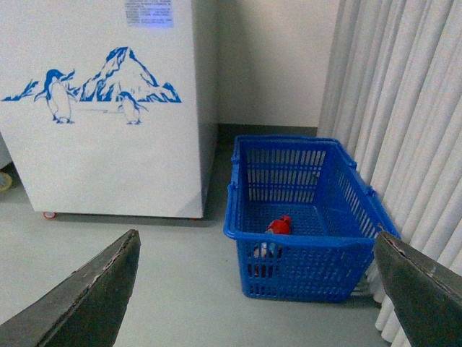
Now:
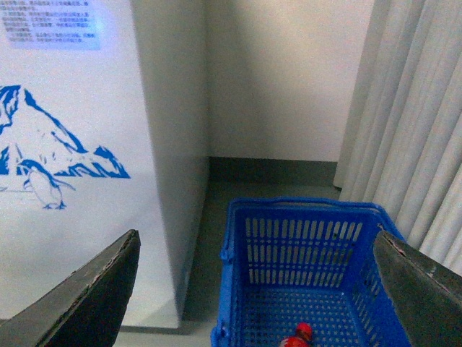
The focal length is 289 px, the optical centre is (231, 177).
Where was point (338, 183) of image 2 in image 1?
hidden
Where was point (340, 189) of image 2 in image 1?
hidden
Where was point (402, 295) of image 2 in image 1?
on the gripper
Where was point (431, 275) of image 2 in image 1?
on the gripper
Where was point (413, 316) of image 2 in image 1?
on the gripper
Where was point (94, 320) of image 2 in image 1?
on the gripper
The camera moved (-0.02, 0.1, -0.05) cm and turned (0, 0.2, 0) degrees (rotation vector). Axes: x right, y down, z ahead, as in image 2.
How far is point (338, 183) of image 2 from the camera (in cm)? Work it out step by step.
In image 1: hidden, so can't triangulate
Depth: about 102.5 cm
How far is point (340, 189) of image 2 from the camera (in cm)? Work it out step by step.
In image 1: hidden, so can't triangulate
Depth: about 103.3 cm
